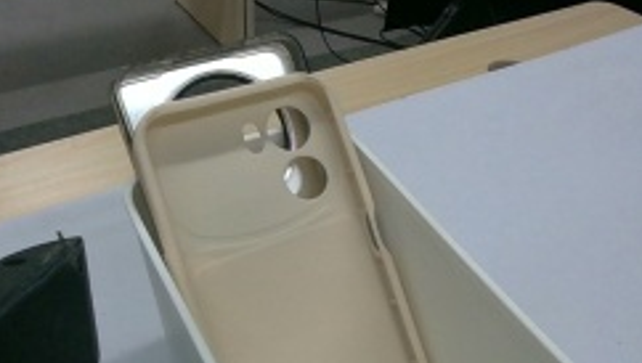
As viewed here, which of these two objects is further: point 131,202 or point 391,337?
point 391,337

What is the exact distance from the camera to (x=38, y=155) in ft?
1.389

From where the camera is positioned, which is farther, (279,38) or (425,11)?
(425,11)

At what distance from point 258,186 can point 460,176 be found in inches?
8.06

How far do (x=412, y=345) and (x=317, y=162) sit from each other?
8.4 cm

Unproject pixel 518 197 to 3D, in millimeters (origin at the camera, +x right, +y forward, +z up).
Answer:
(130, 378, -11)

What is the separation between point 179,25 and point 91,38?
293mm

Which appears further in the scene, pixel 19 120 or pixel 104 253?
pixel 19 120

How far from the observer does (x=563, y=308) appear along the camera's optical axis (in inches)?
12.09

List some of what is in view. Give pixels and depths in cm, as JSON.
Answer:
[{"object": "shiny phone", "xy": [213, 70], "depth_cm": 22.9}]

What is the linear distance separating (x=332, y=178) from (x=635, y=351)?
187 millimetres

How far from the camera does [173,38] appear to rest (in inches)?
77.13

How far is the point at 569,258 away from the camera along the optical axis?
33.7cm

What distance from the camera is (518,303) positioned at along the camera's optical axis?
1.014 feet

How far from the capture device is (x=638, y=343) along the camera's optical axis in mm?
292

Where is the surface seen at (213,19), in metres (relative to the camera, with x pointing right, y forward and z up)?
(-0.351, 1.920, 0.527)

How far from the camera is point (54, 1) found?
214.7 centimetres

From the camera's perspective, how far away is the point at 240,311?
0.700 ft
